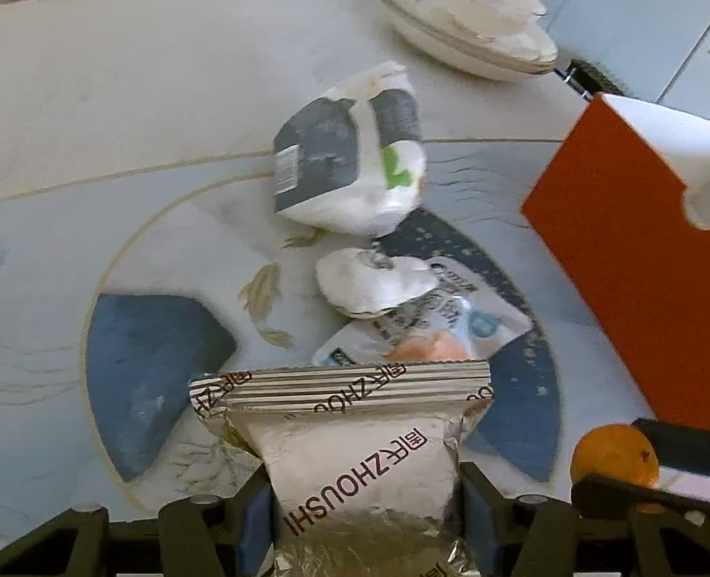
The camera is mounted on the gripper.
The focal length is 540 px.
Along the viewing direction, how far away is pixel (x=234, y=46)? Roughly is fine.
Around 41 centimetres.

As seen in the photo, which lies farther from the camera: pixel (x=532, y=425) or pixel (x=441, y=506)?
It's pixel (x=532, y=425).

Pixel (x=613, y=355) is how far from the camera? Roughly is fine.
Roughly 31 centimetres.

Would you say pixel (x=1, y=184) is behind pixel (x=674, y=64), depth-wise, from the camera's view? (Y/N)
N

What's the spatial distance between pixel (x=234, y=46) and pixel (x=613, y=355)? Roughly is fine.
It's about 37 centimetres.

